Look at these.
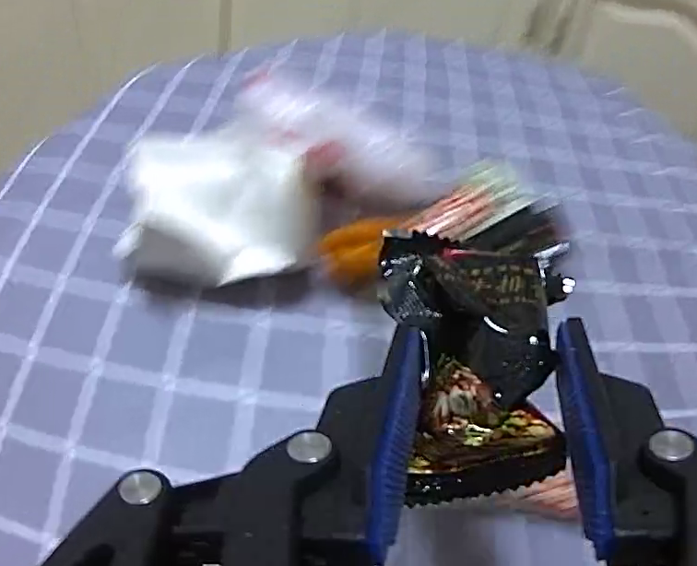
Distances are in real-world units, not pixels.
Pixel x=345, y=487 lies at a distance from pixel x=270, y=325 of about 0.168 meters.
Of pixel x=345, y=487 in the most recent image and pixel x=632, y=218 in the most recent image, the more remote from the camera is pixel x=632, y=218 in the most recent image.
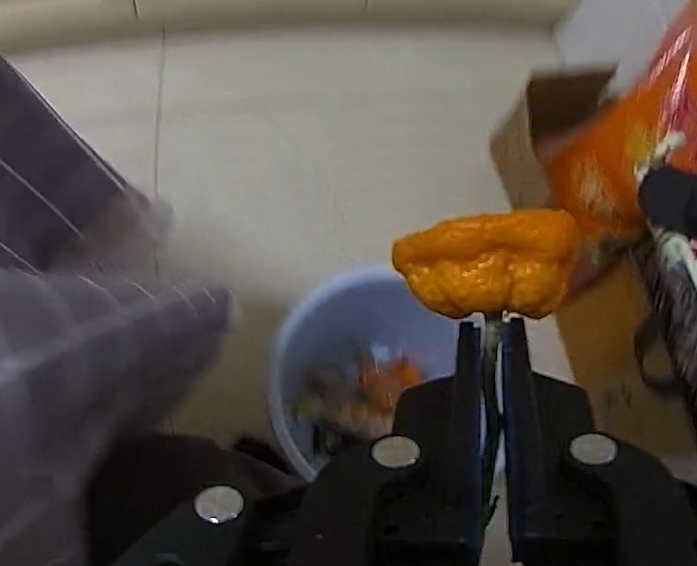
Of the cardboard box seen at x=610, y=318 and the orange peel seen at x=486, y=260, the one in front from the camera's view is the orange peel.
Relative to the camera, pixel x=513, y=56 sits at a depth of 1.020 meters.
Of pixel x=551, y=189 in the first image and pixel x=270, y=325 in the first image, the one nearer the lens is pixel x=270, y=325 in the first image.
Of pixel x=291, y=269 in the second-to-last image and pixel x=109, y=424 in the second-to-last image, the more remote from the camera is pixel x=291, y=269 in the second-to-last image.
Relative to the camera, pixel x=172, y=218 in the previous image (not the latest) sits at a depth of 0.223 meters.
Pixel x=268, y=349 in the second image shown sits 0.797 meters from the camera.
